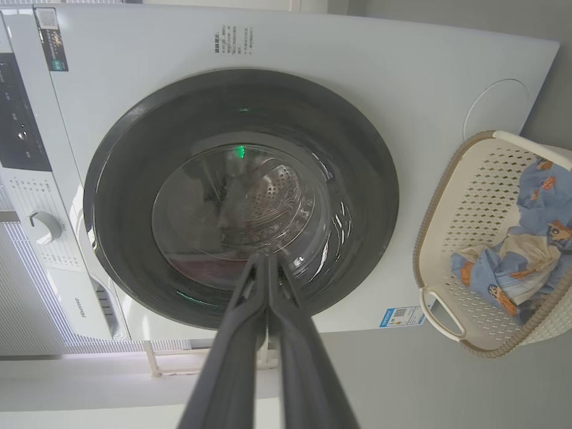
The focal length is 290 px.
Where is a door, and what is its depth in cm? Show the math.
Location: (115, 196)
Edges: (92, 216), (396, 174)
Size in the image = sqrt((396 - 92)^2 + (216 - 174)^2) = 307 px
True size ≈ 44.3 cm
Depth = focal length * true size / size in the image = 290 * 44.3 / 307 = 41.8 cm
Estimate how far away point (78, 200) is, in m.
0.457
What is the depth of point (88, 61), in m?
0.355
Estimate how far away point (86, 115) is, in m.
0.389
